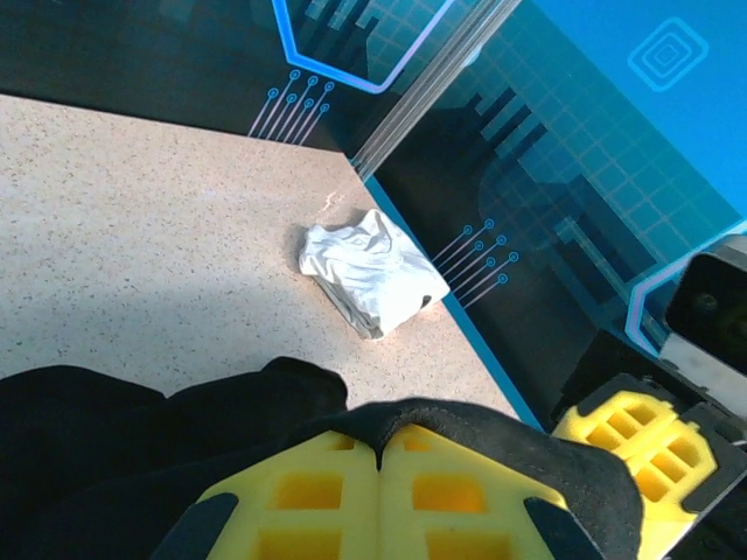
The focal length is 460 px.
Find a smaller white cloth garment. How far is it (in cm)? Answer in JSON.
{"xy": [369, 267], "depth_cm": 63.8}
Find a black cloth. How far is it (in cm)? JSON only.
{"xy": [107, 460], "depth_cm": 31.1}
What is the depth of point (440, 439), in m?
0.081
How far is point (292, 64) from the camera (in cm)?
66.0
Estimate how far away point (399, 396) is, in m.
0.586
